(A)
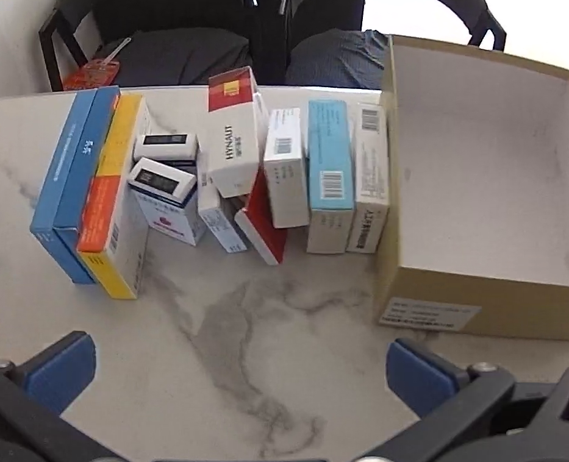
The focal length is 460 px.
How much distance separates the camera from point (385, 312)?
37.5 cm
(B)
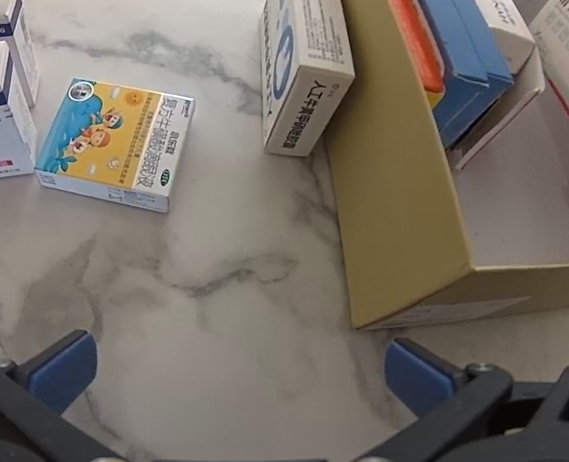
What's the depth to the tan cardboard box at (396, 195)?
20.0 cm
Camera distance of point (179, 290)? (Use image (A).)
42.1 cm
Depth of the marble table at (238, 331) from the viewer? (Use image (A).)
40.1 cm
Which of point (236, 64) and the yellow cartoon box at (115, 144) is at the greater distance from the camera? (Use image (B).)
point (236, 64)
